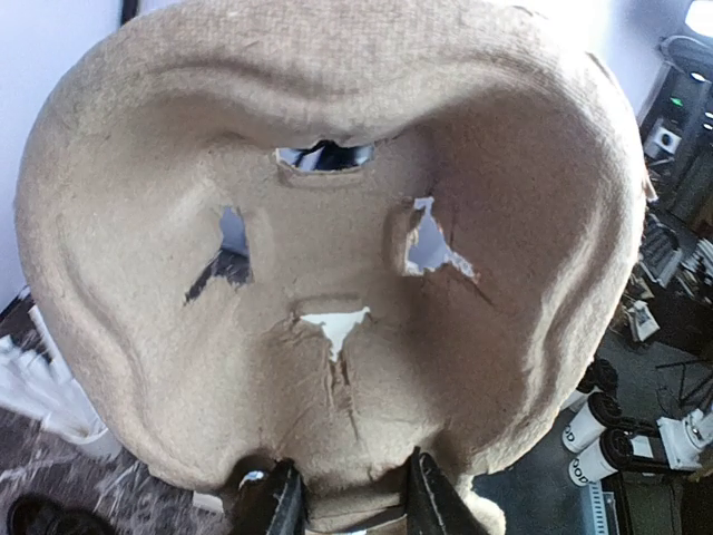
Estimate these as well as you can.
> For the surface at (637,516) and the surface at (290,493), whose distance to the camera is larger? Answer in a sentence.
Depth comparison of the surface at (637,516) and the surface at (290,493): the farther is the surface at (637,516).
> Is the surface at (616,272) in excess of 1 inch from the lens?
Yep.
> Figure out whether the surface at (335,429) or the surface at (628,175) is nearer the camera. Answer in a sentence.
Of the surface at (628,175) and the surface at (335,429), the lower depth value goes to the surface at (628,175).
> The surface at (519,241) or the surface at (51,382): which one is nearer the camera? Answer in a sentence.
Measured from the camera, the closer of the surface at (519,241) and the surface at (51,382) is the surface at (519,241).
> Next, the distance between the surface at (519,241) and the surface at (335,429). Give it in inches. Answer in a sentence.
distance from the surface at (519,241) to the surface at (335,429) is roughly 2.4 inches
